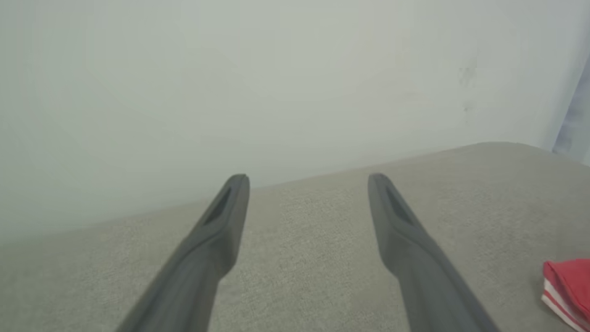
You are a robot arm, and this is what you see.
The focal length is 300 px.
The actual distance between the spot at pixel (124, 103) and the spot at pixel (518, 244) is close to 52.6 centimeters.
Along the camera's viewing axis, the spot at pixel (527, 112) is 80.8 centimeters out.
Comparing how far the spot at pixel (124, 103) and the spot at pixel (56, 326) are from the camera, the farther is the spot at pixel (124, 103).
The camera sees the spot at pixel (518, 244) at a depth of 28.3 centimeters.
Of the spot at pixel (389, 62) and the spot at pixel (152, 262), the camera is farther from the spot at pixel (389, 62).
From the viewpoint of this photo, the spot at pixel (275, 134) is 55.7 centimeters away.
